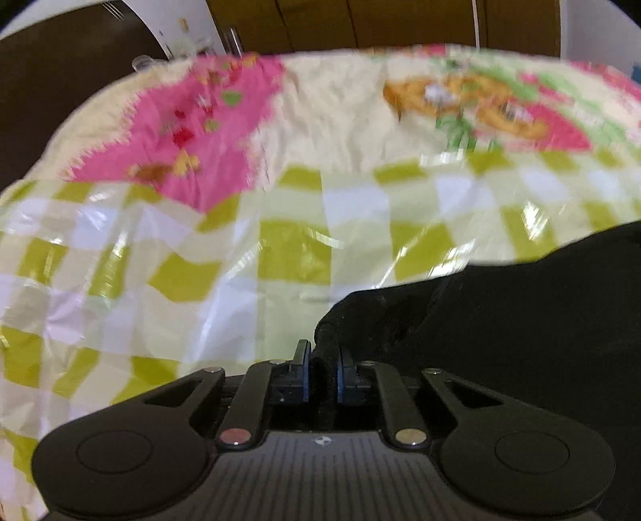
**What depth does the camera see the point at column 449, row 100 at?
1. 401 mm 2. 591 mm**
1

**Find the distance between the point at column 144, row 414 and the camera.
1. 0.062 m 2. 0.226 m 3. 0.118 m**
1

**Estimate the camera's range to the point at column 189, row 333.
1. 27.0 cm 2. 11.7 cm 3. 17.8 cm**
3

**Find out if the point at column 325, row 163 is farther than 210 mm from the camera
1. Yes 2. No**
1

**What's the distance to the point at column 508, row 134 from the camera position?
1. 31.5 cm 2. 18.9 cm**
1

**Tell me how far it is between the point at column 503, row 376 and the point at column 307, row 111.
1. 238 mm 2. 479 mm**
2

